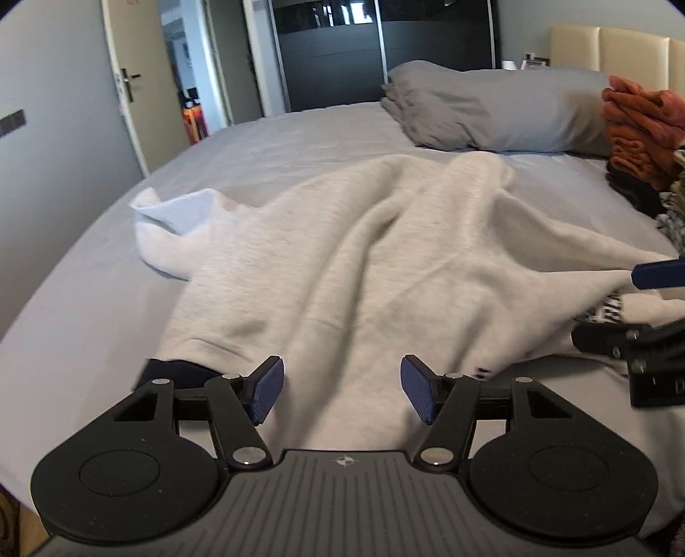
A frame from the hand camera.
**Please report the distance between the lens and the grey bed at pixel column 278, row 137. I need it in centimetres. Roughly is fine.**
The depth is 95 centimetres.

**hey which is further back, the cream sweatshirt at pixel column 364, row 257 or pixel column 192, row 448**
That's the cream sweatshirt at pixel column 364, row 257.

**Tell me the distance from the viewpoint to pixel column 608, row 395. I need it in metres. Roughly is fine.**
About 0.18 metres from the camera.

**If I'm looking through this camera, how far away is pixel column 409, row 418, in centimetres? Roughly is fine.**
Pixel column 409, row 418 sits about 17 centimetres away.

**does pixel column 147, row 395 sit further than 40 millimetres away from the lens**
yes

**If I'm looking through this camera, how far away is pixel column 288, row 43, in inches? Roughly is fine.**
It's 72 inches away.

